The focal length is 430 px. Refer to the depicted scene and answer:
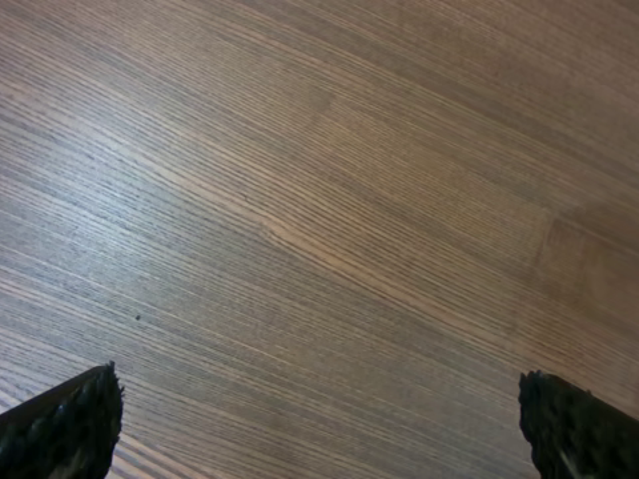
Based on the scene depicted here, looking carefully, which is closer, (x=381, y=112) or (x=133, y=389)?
(x=133, y=389)

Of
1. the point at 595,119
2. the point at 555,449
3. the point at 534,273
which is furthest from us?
the point at 595,119

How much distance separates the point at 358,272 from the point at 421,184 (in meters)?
0.068

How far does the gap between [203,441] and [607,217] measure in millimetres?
285

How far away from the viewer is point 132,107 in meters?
0.244

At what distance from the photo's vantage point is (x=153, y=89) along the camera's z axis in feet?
0.813

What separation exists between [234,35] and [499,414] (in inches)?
10.81

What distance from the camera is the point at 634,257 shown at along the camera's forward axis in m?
0.280

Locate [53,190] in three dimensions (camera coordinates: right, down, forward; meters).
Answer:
(-0.139, -0.026, 0.229)

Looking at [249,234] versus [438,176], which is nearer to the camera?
[249,234]

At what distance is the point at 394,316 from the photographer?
24.7 cm

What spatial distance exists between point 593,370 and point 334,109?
0.744ft

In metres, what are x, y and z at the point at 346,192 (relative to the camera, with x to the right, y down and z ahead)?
(0.016, -0.028, 0.255)

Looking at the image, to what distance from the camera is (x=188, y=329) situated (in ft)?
0.748

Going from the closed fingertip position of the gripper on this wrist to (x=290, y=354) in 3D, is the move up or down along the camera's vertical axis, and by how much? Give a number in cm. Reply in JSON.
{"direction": "down", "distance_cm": 2.8}

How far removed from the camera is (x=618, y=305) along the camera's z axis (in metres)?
0.271

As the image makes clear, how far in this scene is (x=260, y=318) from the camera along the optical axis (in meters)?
0.235

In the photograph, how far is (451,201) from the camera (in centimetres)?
26.5

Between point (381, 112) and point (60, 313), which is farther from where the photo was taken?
point (381, 112)

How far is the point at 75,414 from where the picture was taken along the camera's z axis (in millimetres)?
81

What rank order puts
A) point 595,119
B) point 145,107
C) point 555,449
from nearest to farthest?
point 555,449 → point 145,107 → point 595,119

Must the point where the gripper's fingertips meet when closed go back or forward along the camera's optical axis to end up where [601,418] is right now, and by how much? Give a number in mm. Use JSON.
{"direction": "back", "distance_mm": 23}

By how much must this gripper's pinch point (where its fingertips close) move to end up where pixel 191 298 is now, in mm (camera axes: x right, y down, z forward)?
(-70, -3, 136)

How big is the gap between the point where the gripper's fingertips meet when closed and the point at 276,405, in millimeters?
145

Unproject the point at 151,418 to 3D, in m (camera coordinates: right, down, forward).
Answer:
(-0.084, 0.090, 0.218)

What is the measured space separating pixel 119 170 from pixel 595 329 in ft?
0.984

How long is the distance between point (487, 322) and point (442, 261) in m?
0.045
